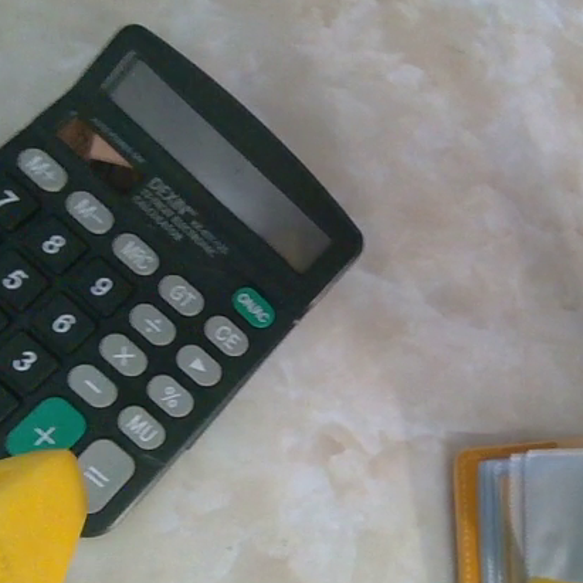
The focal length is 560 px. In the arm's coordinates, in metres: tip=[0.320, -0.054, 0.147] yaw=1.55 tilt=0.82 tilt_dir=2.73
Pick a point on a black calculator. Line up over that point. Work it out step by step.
Black calculator: at (107, 275)
Spot straight below the gripper: (223, 459)
Error right in the image ~ -0.048 m
Error up in the image ~ 0.061 m
Image right, in the arm's axes = (cos(yaw), sin(yaw)) = (cos(1.55), sin(1.55)) = (0.021, 1.000)
Image up, in the arm's axes = (-sin(yaw), cos(yaw)) = (-1.000, 0.021)
Move = error right * image right + error up * image up = -0.048 * (0.021, 1.000) + 0.061 * (-1.000, 0.021) = (-0.062, -0.047) m
New position = tip + move = (0.320, -0.054) + (-0.062, -0.047) = (0.258, -0.101) m
Length of the move = sqrt((-0.062)**2 + (-0.047)**2) = 0.078 m
Lined up before the move (within 0.02 m)? 0.078 >= 0.02, so no
